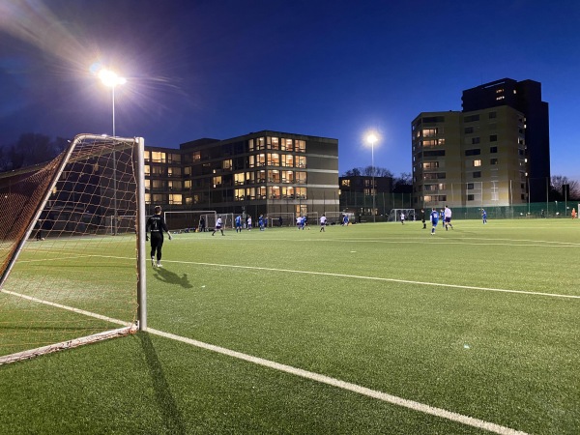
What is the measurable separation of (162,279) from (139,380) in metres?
6.44

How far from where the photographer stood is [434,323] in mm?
5355

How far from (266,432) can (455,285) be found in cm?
643

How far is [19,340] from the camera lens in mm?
4969

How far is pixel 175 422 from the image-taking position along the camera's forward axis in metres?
2.89

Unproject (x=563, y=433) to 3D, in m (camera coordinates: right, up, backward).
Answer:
(1.85, -1.46, -2.65)

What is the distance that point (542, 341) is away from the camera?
177 inches

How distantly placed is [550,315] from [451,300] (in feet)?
4.82

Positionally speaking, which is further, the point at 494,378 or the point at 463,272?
the point at 463,272

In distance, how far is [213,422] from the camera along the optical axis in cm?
288

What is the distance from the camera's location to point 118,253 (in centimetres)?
1819

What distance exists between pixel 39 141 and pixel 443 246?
68.6 metres

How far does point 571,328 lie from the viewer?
197 inches

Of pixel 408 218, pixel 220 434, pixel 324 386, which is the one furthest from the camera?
pixel 408 218

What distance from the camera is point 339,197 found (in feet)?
260

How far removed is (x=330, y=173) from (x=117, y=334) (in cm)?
7475

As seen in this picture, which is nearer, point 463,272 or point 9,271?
point 9,271

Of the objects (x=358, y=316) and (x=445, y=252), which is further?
(x=445, y=252)

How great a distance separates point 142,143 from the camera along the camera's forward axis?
5.82 meters

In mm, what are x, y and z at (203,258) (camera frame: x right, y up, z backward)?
(-3229, -1533, -14602)

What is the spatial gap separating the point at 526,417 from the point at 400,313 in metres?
3.02

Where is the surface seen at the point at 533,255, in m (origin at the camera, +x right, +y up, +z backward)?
(8.15, -1.28, -13.11)

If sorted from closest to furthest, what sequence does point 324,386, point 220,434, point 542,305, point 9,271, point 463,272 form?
point 220,434 → point 324,386 → point 9,271 → point 542,305 → point 463,272
